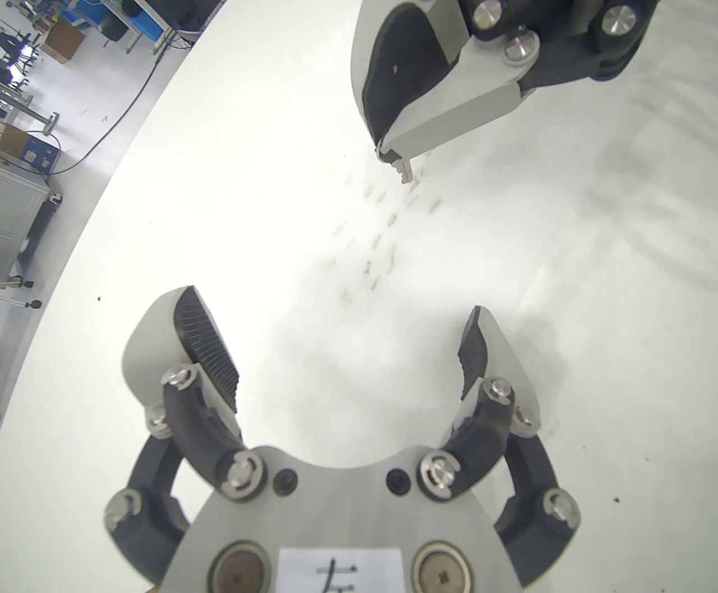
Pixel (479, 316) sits 4.3 inches from the camera.
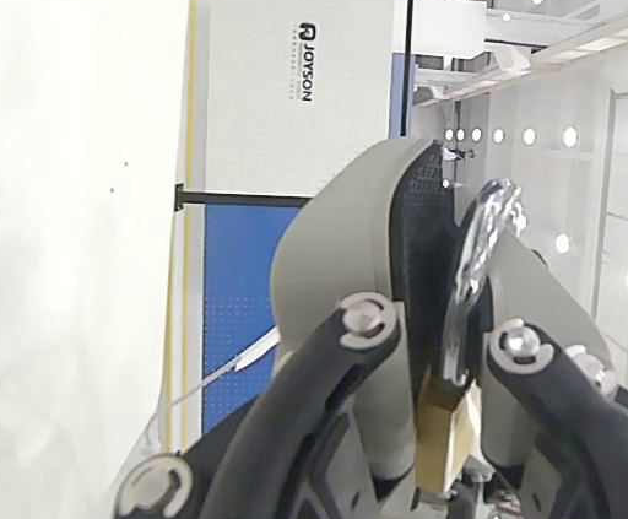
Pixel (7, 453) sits 14.4 inches from the camera.
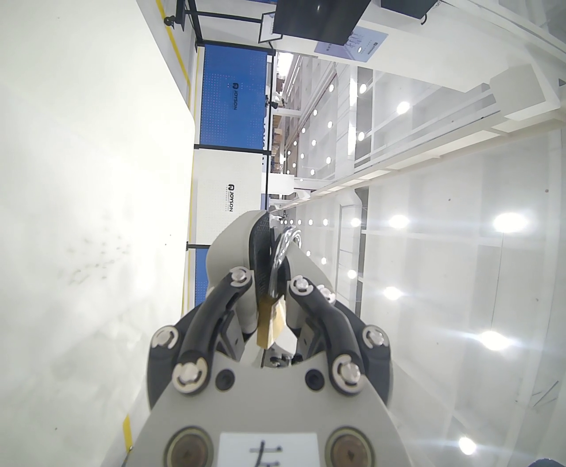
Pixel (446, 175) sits 254.3 inches from the camera.
